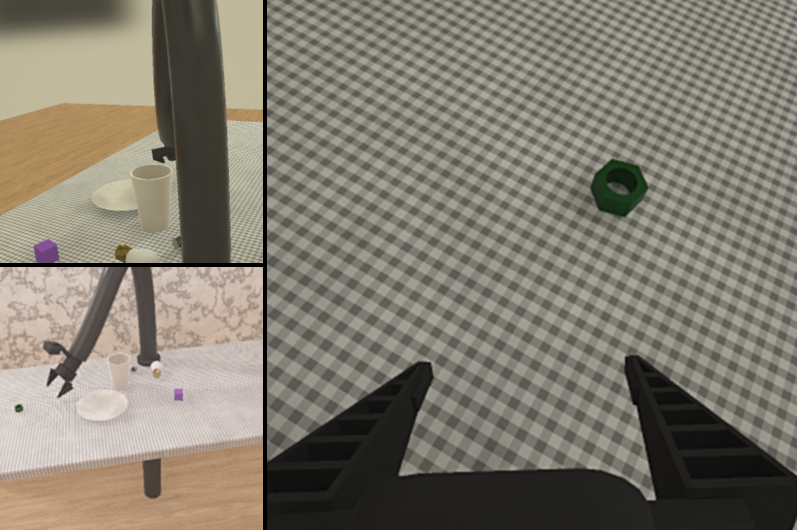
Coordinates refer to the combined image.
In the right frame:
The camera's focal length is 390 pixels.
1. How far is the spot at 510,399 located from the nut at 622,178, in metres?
About 0.129 metres.
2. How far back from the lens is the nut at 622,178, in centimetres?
Around 21.5 centimetres.
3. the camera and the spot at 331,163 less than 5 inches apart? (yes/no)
No.
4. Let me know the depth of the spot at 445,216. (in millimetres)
The spot at 445,216 sits about 206 millimetres away.
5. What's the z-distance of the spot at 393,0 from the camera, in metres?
Around 0.268 metres.
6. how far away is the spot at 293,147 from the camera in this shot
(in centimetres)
21.7 centimetres from the camera.
